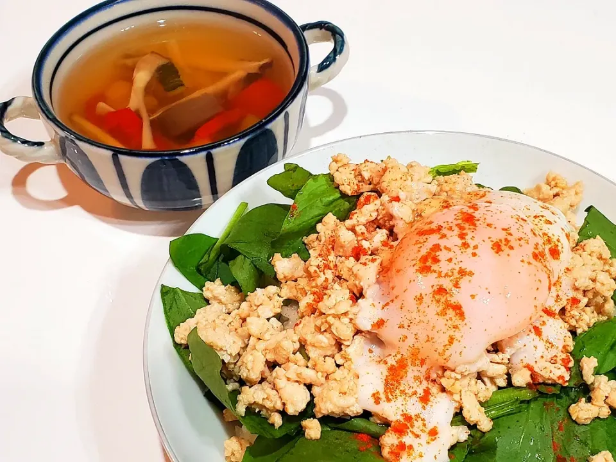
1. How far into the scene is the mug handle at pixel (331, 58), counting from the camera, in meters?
The depth is 0.376 m.
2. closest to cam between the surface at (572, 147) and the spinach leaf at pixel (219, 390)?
The closer one is the spinach leaf at pixel (219, 390).
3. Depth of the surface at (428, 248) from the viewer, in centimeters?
29.5 cm.
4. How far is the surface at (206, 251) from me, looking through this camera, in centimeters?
About 33.5 cm.
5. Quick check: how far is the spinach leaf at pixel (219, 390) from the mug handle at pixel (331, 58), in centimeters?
Roughly 16.0 cm.
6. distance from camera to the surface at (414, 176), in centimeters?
The camera is 32.8 cm from the surface at (414, 176).
